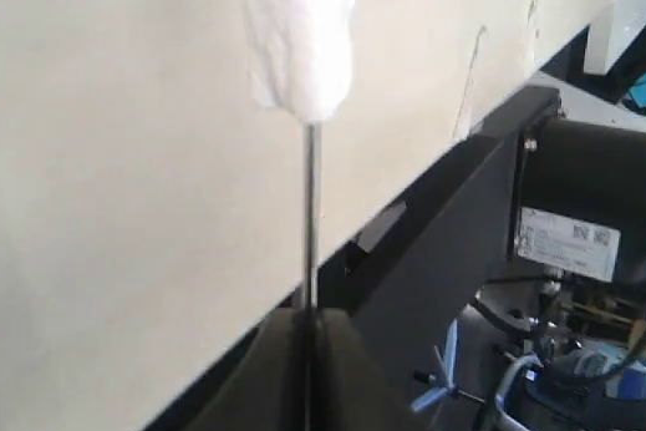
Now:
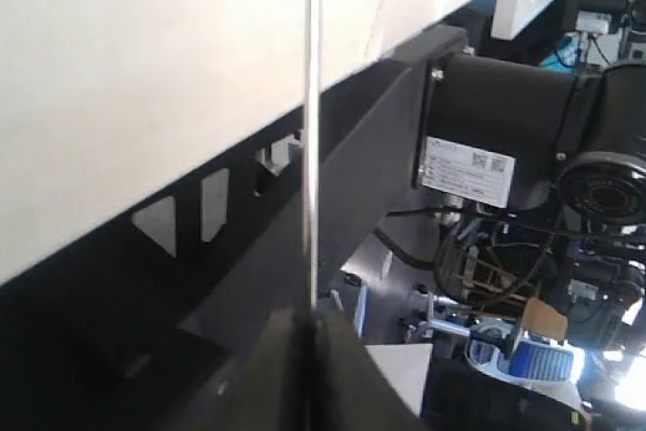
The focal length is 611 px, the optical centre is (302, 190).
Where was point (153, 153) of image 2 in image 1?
[252, 289]
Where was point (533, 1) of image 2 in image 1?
[627, 30]
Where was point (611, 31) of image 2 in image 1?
out of view
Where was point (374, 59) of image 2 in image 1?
[462, 137]
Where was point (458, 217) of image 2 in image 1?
[559, 286]
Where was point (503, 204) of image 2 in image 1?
[609, 278]
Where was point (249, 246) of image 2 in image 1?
hidden
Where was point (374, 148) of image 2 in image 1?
[465, 225]
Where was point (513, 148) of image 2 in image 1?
[618, 221]
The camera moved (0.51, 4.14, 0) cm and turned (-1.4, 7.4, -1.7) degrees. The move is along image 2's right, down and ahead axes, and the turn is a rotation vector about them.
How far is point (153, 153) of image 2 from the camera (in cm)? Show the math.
Match in image 1: (252, 289)
Lens distortion: small
Without the rotation = (252, 289) rotated by (1.4, -7.4, 1.7) degrees = (169, 273)
Disparity in y = 273 - 153 = 120 px
Pixels from centre = 273 - 190 = 83 px
Depth = (focal length * move down - pixels from centre * move ahead) / disparity = (611 * 4.14 - 83 * 0) / 120 = (2529.54 - 0) / 120 = 2529.54 / 120 = 21.1 cm
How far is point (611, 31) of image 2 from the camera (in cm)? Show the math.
Match in image 1: out of view, so can't triangulate
Depth ≈ 127.6 cm
